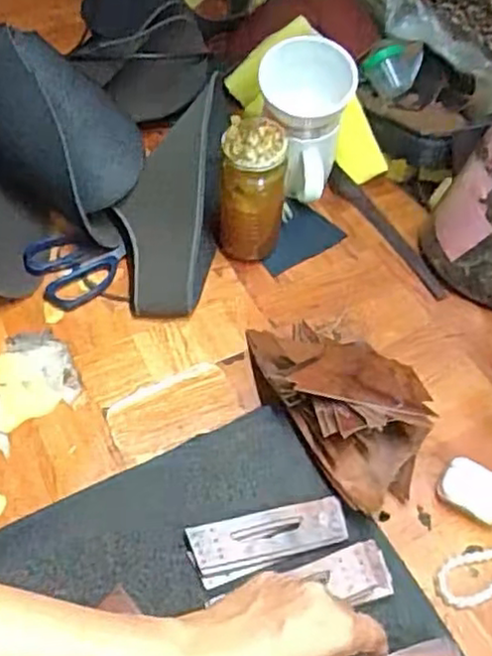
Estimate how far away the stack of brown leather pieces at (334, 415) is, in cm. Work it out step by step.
Endpoints: (263, 330), (405, 502)
Physical size ≈ 18.8 cm
Size in the image = √((405 − 263)² + (502 − 330)²) = 223 px
Focal length ≈ 690 px
Depth = focal length × physical size ÷ size in the image = 690 × 18.8 ÷ 223 = 58.2 cm
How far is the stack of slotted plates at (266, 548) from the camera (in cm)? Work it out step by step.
Endpoints: (192, 561), (343, 511)
Physical size ≈ 11.6 cm
Size in the image = √((343 − 192)² + (561 − 511)²) = 159 px
Depth = focal length × physical size ÷ size in the image = 690 × 11.6 ÷ 159 = 50.3 cm
